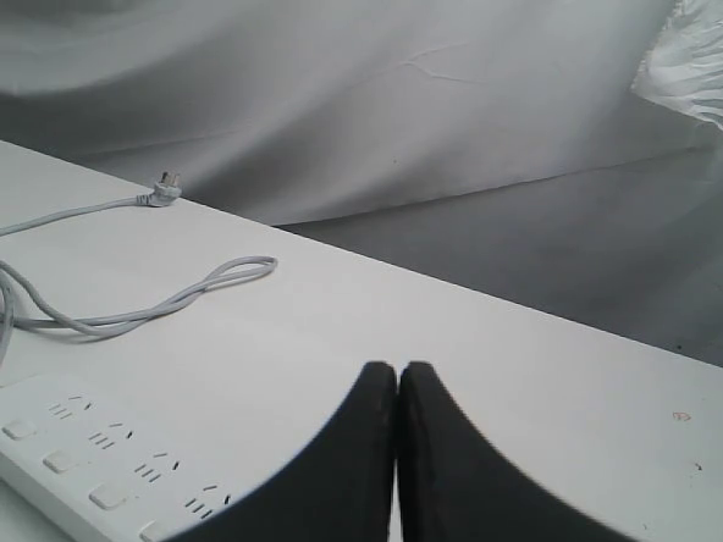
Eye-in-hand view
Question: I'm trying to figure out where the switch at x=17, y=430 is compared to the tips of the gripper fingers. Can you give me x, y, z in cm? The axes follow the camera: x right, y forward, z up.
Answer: (-22.5, 24.4, -6.3)

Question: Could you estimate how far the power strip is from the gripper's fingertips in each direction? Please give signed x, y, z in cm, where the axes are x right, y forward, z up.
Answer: (-15.7, 21.8, -8.5)

